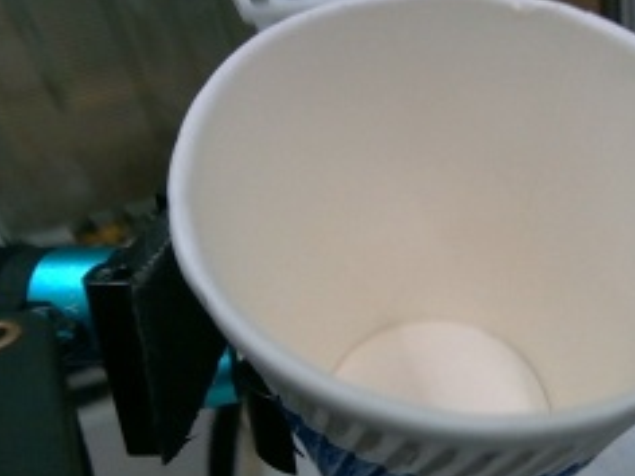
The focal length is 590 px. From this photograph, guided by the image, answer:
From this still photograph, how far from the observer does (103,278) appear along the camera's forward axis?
0.270 feet

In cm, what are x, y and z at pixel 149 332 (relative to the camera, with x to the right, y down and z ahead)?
(-2.2, 1.3, 8.3)

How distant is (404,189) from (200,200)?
0.06 metres

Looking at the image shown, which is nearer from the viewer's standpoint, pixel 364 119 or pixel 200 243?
pixel 200 243

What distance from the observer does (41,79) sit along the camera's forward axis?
2059 mm

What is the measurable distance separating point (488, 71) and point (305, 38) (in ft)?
0.12

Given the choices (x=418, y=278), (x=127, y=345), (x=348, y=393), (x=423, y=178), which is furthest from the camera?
(x=418, y=278)

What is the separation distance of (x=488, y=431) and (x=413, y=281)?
0.10 m

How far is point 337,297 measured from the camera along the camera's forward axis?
0.14 m

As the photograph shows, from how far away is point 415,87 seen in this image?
0.11m

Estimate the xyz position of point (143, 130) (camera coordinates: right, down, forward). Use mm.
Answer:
(-606, -383, 2177)

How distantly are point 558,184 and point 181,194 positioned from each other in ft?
0.25

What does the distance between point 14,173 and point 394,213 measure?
2301 mm

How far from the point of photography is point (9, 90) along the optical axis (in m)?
2.06

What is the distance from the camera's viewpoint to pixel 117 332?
3.25 inches

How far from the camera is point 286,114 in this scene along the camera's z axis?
9.7cm

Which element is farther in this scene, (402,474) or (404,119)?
(404,119)

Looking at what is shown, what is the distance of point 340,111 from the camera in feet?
0.35

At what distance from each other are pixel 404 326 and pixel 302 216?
0.06 meters

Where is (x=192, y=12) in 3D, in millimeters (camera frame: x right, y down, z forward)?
(-417, -769, 2051)

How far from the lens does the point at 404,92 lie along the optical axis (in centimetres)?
11.2

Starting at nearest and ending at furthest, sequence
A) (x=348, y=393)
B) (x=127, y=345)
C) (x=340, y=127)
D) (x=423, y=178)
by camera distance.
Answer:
(x=348, y=393) < (x=127, y=345) < (x=340, y=127) < (x=423, y=178)

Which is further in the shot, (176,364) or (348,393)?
(176,364)
